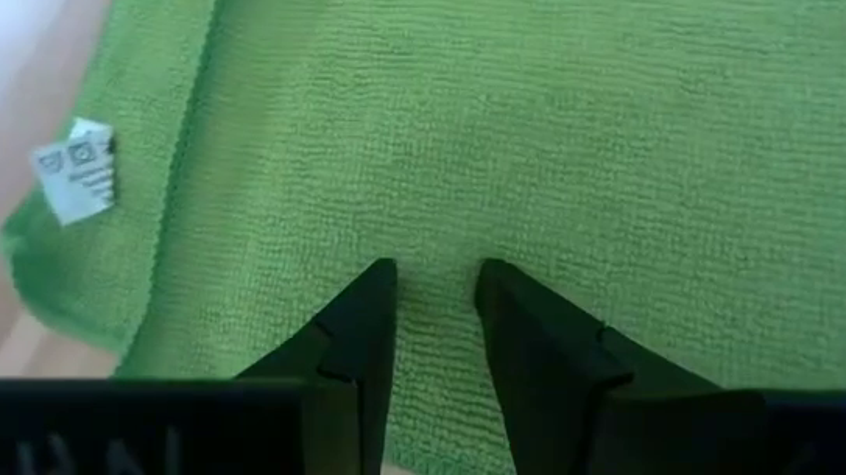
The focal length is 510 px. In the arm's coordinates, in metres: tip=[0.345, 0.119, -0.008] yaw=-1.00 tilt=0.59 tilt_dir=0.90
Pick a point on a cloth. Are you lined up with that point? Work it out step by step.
Cloth: at (567, 94)
Where the gripper would land: (443, 287)
Gap right in the image: about 0.028 m
Gap up in the image: about 0.042 m
Image right, in the arm's axes = (cos(yaw), sin(yaw)) = (cos(-1.00), sin(-1.00)) = (0.540, -0.841)
Image up, in the arm's axes = (-sin(yaw), cos(yaw)) = (0.841, 0.540)
Move = gap right * image right + gap up * image up = 0.028 * (0.540, -0.841) + 0.042 * (0.841, 0.540) = (0.050, -0.001) m
Goal = tip + move = (0.345, 0.119) + (0.050, -0.001) = (0.395, 0.118) m
Length of the move = sqrt(0.050^2 + (-0.001)^2) = 0.050 m
Lined up (within 0.02 m)? 0.050 >= 0.02, so no
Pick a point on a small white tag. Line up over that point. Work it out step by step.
Small white tag: at (72, 162)
Where the gripper would land: (443, 287)
Gap right in the image: about -0.097 m
Gap up in the image: about 0.034 m
Image right, in the arm's axes = (cos(yaw), sin(yaw)) = (cos(-1.00), sin(-1.00)) = (0.540, -0.841)
Image up, in the arm's axes = (-sin(yaw), cos(yaw)) = (0.841, 0.540)
Move = gap right * image right + gap up * image up = -0.097 * (0.540, -0.841) + 0.034 * (0.841, 0.540) = (-0.024, 0.100) m
Goal = tip + move = (0.345, 0.119) + (-0.024, 0.100) = (0.321, 0.219) m
Length of the move = sqrt((-0.024)^2 + 0.100^2) = 0.103 m
Lined up to begin with (within 0.02 m)? 0.103 >= 0.02, so no
